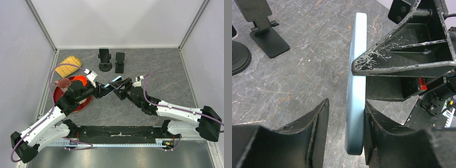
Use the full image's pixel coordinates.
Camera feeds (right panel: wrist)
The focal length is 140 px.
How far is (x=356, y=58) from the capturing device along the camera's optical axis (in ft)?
0.405

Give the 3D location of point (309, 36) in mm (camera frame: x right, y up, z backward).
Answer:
(-126, 167, -476)

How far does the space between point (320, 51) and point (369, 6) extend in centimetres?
37.3

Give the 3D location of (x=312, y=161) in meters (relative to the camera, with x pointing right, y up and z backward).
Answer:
(-0.019, -0.043, -0.076)

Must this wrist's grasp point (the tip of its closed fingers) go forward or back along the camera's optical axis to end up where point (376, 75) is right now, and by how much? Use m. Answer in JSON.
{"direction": "back", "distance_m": 0.029}

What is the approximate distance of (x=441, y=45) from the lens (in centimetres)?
11.4

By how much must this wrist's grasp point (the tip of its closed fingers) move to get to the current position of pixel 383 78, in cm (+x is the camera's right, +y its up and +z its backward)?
(5.7, 2.7, -5.1)

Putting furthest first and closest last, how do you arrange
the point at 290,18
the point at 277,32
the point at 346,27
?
the point at 346,27, the point at 290,18, the point at 277,32

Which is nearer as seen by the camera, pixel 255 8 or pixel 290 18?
pixel 255 8

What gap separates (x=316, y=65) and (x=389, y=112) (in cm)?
27.2

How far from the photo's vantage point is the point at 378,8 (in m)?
0.651

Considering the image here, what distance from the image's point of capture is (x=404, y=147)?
4.3cm

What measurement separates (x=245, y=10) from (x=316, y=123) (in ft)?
1.288

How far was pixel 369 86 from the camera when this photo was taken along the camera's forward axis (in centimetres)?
19.6

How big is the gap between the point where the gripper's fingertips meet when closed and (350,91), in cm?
3.1

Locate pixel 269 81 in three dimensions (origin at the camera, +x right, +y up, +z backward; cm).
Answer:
(-21.0, 0.9, -37.4)

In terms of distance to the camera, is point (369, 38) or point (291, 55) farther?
point (369, 38)

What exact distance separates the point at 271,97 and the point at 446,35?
0.379 metres

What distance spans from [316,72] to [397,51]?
1.077 feet

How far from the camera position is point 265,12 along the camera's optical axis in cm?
36.1

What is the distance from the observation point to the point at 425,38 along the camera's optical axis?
0.429 feet

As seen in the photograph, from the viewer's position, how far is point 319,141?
0.095 metres

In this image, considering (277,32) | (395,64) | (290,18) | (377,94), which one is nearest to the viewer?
(395,64)

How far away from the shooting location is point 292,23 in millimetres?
484

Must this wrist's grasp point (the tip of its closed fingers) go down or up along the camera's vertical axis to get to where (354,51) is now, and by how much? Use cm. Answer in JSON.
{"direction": "up", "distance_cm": 5.0}

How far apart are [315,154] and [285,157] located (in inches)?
1.47
